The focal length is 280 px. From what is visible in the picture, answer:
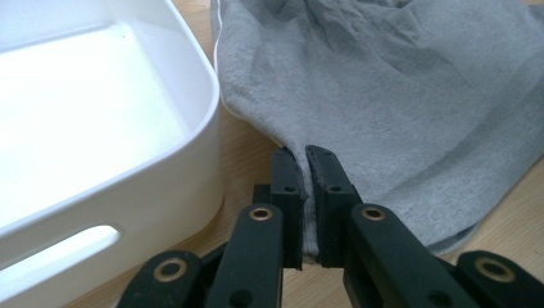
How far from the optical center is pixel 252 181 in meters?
0.20

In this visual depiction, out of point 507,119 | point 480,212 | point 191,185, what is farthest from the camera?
point 507,119

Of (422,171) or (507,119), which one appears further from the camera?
(507,119)

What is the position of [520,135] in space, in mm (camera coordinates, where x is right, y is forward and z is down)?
(200, 222, -14)

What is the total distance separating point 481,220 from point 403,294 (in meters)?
0.18

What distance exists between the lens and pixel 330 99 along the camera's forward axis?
0.762ft

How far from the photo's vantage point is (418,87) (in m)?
0.24

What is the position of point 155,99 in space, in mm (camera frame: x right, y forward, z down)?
(-101, 241, -47)

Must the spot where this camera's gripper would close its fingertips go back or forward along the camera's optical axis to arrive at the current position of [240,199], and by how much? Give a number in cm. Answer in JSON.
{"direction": "forward", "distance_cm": 7.9}

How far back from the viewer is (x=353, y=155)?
204mm

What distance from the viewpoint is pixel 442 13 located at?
29.0 cm

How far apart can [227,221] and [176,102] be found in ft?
0.38

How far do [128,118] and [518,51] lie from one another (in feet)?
1.20

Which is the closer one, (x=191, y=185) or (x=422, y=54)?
(x=191, y=185)

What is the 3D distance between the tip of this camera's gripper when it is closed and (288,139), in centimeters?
1.6

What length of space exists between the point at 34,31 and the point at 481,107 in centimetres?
41.8

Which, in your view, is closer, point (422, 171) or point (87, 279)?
point (87, 279)

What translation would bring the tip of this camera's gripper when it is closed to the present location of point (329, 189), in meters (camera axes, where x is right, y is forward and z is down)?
(0.006, -0.030, 0.004)

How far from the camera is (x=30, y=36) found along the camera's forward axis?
267mm

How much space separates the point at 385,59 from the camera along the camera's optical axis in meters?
0.26

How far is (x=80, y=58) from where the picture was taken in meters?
0.27

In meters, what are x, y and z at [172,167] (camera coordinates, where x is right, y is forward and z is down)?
(-0.036, 0.101, 0.005)

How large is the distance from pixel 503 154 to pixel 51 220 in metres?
0.28

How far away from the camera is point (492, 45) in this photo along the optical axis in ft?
0.89

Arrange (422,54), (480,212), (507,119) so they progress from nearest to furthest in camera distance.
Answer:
(480,212) < (507,119) < (422,54)

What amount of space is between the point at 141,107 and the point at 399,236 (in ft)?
0.75

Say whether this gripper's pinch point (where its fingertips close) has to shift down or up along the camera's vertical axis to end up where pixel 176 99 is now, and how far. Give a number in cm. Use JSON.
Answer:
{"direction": "up", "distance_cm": 5.3}
